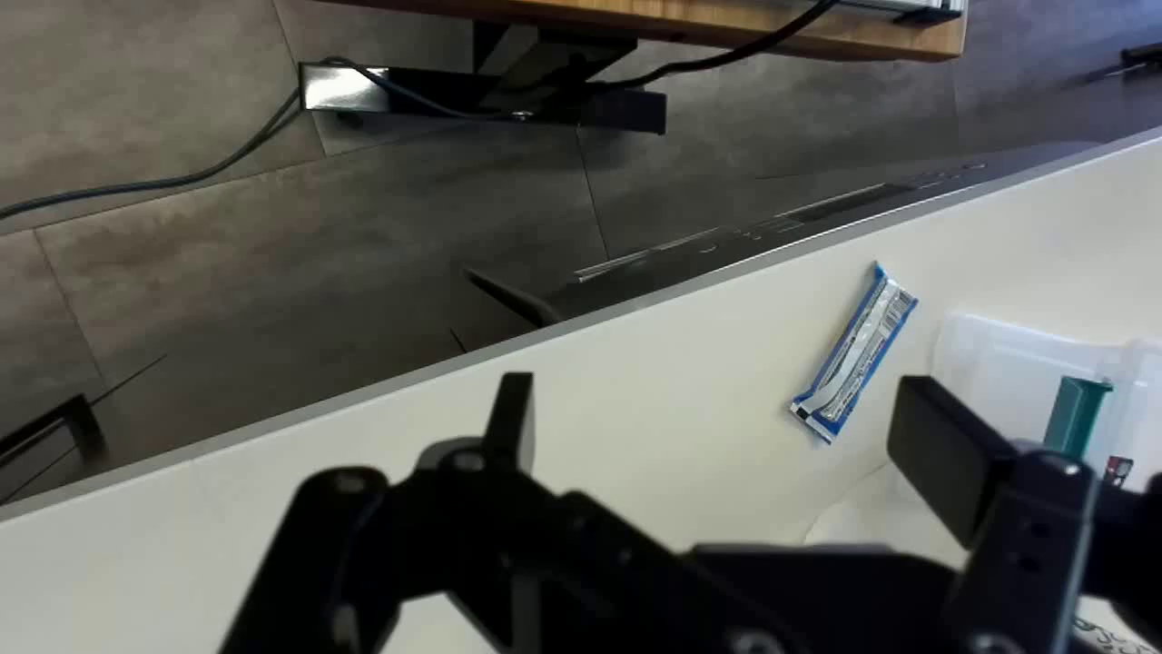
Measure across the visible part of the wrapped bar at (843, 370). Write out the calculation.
True span ≈ 12.9 cm
Edge pixels: (809, 428), (896, 282)
Span in the image = √((896 - 809)² + (428 - 282)²) = 170 px
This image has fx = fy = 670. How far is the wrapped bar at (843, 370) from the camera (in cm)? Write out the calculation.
Depth = focal length · true span / span in the image = 670 · 12.9 / 170 = 50.8 cm
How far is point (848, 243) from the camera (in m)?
0.506
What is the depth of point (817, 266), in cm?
50.0
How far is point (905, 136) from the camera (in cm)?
156.1
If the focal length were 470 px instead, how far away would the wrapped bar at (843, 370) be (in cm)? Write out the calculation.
Depth = focal length · true span / span in the image = 470 · 12.9 / 170 = 35.7 cm
